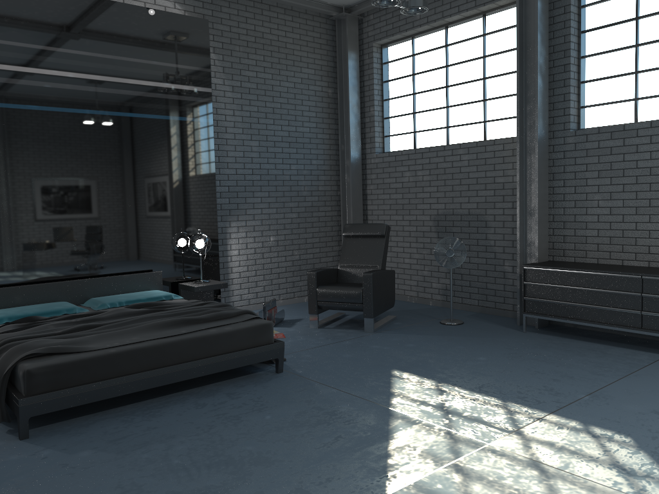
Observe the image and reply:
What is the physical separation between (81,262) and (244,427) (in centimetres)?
320

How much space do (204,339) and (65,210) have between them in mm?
2512

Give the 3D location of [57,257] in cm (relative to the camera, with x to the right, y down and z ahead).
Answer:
(-270, 11, 566)

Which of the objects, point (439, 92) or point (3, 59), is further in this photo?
point (439, 92)

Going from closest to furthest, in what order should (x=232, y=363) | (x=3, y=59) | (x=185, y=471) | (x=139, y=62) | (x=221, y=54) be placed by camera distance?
1. (x=185, y=471)
2. (x=232, y=363)
3. (x=3, y=59)
4. (x=139, y=62)
5. (x=221, y=54)

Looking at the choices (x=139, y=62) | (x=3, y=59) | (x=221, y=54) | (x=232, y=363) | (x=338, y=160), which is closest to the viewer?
(x=232, y=363)

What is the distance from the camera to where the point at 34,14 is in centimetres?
544

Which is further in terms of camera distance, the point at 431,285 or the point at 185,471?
the point at 431,285

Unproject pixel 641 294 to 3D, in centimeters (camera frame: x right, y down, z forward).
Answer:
(265, 40, 485)

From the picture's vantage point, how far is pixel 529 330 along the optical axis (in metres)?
5.80

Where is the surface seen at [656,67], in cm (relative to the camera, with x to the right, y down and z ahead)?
(303, -166, 528)

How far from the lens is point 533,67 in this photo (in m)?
5.77

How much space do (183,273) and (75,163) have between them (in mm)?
1654

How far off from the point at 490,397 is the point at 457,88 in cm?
434

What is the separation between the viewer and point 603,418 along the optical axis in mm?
3474

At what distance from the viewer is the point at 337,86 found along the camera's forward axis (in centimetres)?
796

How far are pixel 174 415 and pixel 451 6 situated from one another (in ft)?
18.2

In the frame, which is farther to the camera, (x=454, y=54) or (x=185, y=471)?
(x=454, y=54)

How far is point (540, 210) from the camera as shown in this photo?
579 cm

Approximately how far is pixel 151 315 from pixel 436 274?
12.7ft

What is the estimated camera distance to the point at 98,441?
3.35 m

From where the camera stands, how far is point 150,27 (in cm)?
616

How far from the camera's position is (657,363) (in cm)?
456
